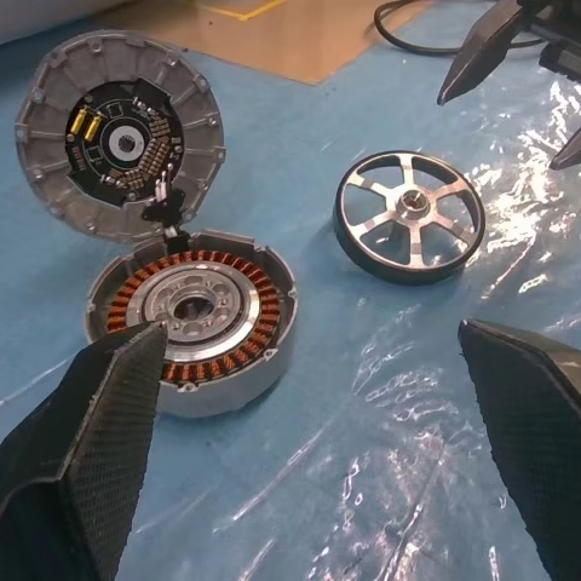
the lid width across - 8.7 centimetres.
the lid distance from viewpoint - 20.8 centimetres.
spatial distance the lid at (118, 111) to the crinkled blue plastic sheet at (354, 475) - 18.4 centimetres.
